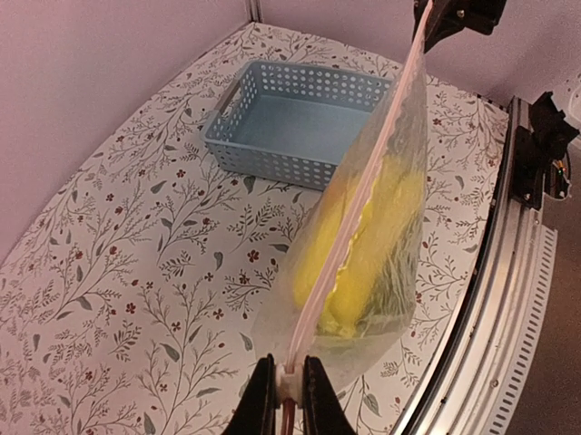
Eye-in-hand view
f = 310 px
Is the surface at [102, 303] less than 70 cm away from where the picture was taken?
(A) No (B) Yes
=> B
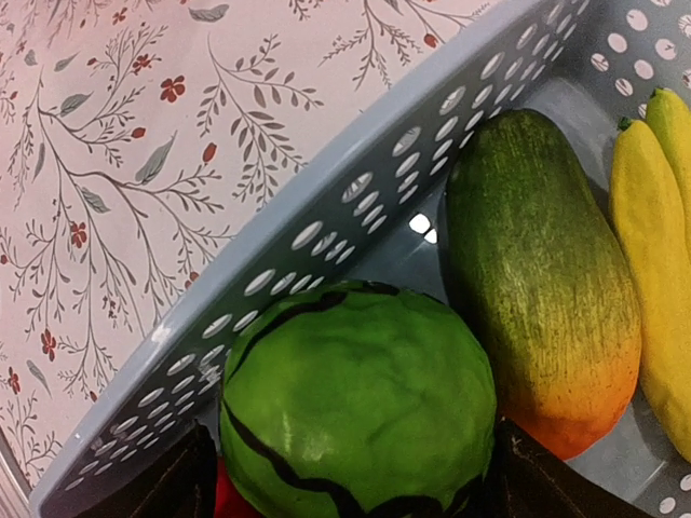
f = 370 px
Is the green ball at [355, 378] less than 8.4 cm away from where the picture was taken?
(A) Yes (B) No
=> A
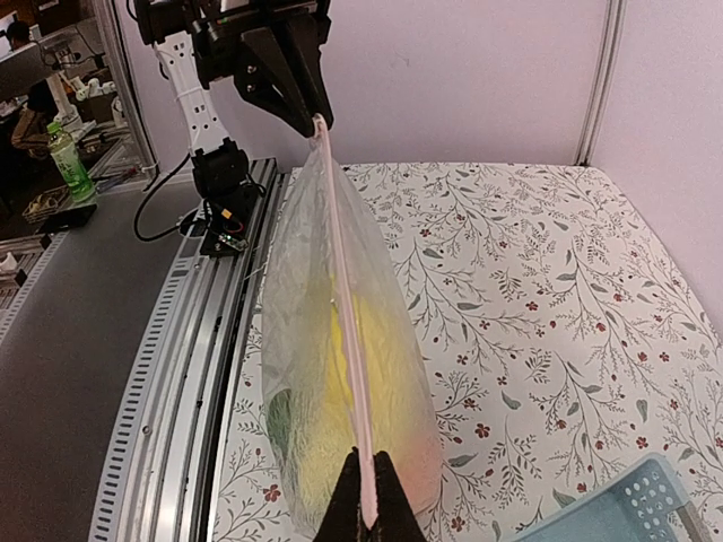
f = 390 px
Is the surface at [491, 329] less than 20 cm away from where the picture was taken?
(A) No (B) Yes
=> A
